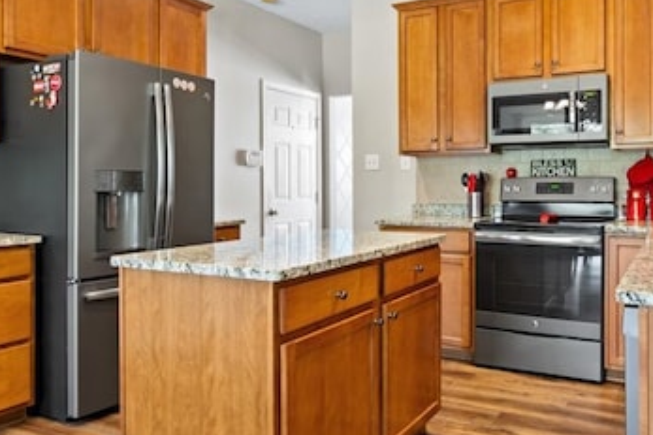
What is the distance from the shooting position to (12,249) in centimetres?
296

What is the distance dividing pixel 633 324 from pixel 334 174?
16.6 ft

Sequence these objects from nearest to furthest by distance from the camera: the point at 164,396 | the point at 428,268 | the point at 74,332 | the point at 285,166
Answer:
the point at 164,396
the point at 428,268
the point at 74,332
the point at 285,166

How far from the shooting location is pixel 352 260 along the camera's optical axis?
194 centimetres

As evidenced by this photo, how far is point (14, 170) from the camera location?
10.4 feet

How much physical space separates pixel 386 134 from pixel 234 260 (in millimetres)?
3017

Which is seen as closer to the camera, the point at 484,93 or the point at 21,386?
the point at 21,386

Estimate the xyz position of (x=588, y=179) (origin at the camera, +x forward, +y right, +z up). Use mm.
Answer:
(3764, 1682, 243)

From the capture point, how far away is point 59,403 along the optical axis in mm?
3054

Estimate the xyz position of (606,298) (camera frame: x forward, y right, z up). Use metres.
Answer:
(3.24, 1.54, -0.44)

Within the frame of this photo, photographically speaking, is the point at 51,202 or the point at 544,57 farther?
the point at 544,57

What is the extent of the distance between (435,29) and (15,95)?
8.29 feet

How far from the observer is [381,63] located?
4.64 m

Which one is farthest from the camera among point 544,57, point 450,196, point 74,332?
point 450,196

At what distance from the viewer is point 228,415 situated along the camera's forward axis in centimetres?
175

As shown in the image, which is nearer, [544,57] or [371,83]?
[544,57]

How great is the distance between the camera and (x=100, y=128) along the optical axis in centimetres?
301

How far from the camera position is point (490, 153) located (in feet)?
13.4

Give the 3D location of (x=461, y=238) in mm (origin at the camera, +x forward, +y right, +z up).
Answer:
(3743, 849, -124)

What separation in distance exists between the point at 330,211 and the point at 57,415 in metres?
3.58

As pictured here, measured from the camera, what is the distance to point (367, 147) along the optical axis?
4.73m

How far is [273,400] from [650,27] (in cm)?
304

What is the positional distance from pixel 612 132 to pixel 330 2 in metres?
2.65
